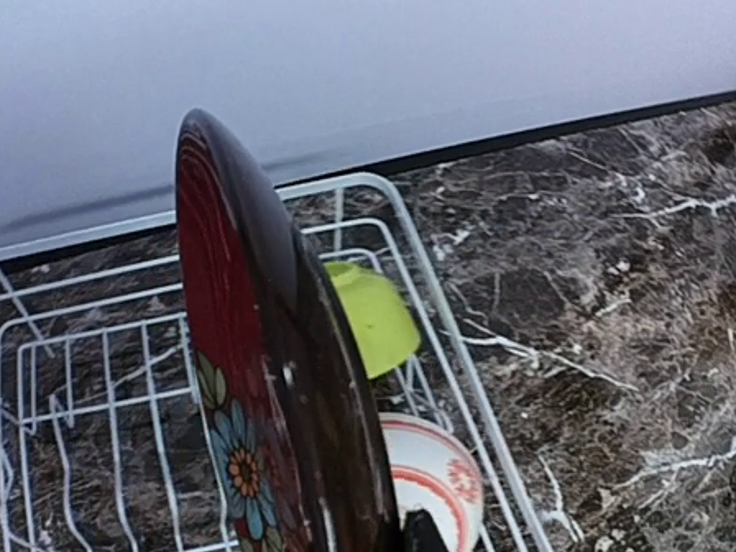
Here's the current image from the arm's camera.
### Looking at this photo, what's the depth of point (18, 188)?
Close to 16.0 inches.

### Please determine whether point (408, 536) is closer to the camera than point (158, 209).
yes

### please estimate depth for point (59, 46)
That's 13.0 inches.

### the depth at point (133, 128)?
About 16.3 inches from the camera.

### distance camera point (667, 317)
Close to 18.2 inches.

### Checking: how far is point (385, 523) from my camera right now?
Approximately 3.0 inches.

